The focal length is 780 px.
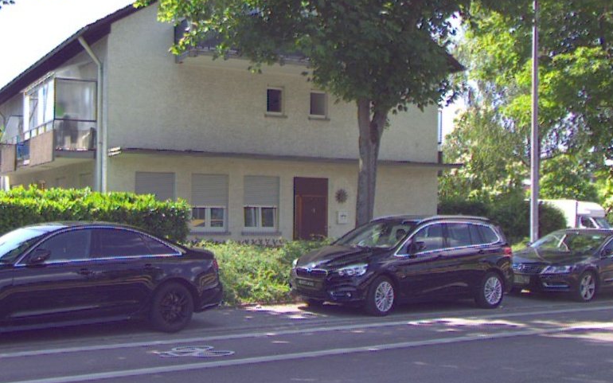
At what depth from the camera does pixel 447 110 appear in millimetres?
58340

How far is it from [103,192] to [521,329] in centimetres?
1102

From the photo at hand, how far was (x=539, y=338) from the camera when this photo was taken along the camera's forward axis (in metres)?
10.2

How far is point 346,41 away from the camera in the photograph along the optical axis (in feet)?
52.0

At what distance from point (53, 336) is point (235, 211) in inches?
587

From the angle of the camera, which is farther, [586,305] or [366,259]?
[586,305]

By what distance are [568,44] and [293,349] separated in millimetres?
17413

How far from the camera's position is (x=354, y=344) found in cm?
931

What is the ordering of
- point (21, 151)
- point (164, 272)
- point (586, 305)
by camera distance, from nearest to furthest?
point (164, 272) < point (586, 305) < point (21, 151)

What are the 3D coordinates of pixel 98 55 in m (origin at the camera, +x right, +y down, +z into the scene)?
(-6.06, -3.83, 22.29)

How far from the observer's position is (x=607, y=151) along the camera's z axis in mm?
25597

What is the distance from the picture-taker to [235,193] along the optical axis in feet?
79.6

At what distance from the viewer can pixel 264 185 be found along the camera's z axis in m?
25.0

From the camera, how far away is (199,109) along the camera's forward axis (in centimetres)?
2365

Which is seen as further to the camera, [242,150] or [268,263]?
[242,150]

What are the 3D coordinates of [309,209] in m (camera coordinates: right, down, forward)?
(0.01, 0.57, 25.76)

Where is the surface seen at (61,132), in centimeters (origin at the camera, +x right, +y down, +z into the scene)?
(-799, -187, 2473)

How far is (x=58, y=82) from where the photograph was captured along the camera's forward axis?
26.0 m

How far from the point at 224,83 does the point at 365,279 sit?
40.7ft

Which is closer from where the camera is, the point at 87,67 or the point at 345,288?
the point at 345,288

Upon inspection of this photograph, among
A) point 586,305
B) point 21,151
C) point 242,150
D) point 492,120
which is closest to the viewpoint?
point 586,305

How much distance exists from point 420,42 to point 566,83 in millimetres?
8135

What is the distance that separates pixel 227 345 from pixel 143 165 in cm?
1440
